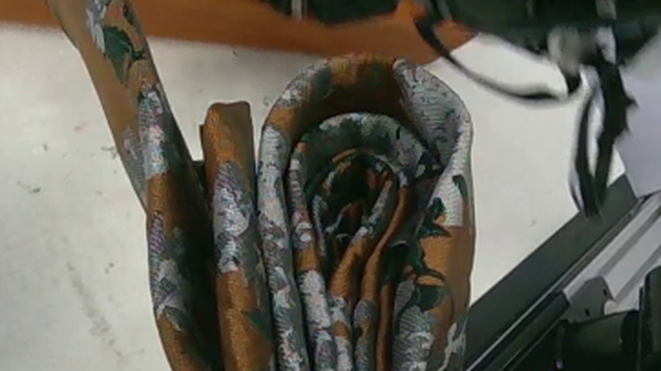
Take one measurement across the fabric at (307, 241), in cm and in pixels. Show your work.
Actual span ≈ 5.2 cm
Endpoints: (151, 294), (470, 187)
Span in the image = sqrt((470 - 151)^2 + (294 - 187)^2) = 336 px
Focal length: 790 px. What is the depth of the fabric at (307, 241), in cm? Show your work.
Distance = focal length * actual span / span in the image = 790 * 5.2 / 336 = 12.2 cm
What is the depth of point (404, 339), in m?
0.11
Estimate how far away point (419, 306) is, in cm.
11.4
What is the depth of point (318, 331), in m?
0.11
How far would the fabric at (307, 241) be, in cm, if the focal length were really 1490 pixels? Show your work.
Distance = focal length * actual span / span in the image = 1490 * 5.2 / 336 = 23.1 cm
